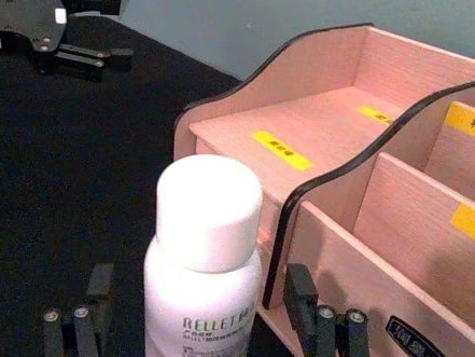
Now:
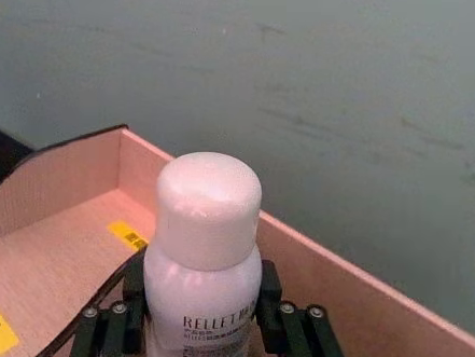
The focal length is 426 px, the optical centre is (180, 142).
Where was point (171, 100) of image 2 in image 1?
[404, 12]
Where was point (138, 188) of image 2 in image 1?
[379, 81]
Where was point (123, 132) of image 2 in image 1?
[369, 28]
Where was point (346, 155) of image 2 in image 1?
out of view
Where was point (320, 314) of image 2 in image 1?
on the gripper
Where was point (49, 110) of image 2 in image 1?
[258, 38]
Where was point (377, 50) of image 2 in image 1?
out of view
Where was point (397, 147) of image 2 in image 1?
out of view
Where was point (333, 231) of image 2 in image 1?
out of view
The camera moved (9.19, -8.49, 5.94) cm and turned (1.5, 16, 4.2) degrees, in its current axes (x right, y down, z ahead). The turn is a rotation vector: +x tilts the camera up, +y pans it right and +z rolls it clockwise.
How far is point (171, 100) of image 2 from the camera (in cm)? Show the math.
In image 1: (404, 12)
Lens distortion: small
Corrected for the turn = (404, 12) rotated by (-1.5, -16, -4.2) degrees = (259, 25)
Shift in x = 259 - 171 = 88 px
Pixels from centre = 259 - 180 = 79 px
Depth = (focal length * move right - pixels from centre * move ahead) / shift = (426 * 9.19 - 79 * 5.94) / 88 = (3914.94 - 469.26) / 88 = 3445.68 / 88 = 39.2 cm
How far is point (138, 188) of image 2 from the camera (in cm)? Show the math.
In image 1: (379, 81)
Lens distortion: small
Corrected for the turn = (379, 81) rotated by (-1.5, -16, -4.2) degrees = (243, 88)
Shift in x = 243 - 138 = 105 px
Pixels from centre = 243 - 180 = 63 px
Depth = (focal length * move right - pixels from centre * move ahead) / shift = (426 * 9.19 - 63 * 5.94) / 105 = (3914.94 - 374.22) / 105 = 3540.72 / 105 = 33.7 cm
